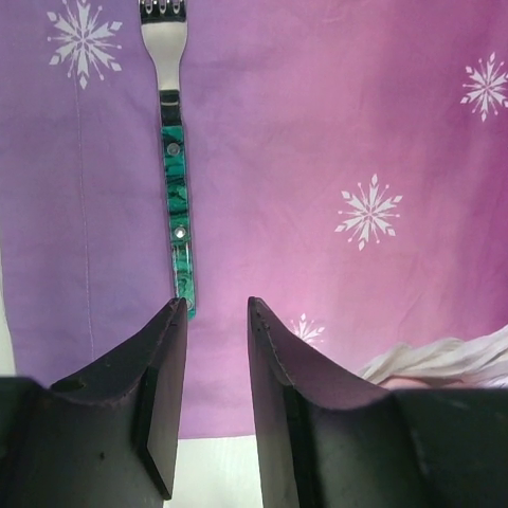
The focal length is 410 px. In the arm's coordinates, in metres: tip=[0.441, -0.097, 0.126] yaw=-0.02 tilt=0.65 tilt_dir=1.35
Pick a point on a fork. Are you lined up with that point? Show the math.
Fork: pixel (163, 16)
Spot straight below the gripper: (193, 248)
Error right in the picture: about -0.013 m
Error up in the picture: about 0.122 m
Picture right, in the arm's axes = (cos(yaw), sin(yaw)) = (cos(-0.02), sin(-0.02)) = (1.000, -0.020)
Picture up, in the arm's axes = (-sin(yaw), cos(yaw)) = (0.020, 1.000)
Move = error right * picture right + error up * picture up = -0.013 * (1.000, -0.020) + 0.122 * (0.020, 1.000) = (-0.011, 0.122) m
Goal = tip + move = (0.441, -0.097) + (-0.011, 0.122) = (0.430, 0.025) m
Distance to move = sqrt((-0.011)^2 + 0.122^2) = 0.122 m
Lined up (within 0.02 m)? 0.122 >= 0.02, so no
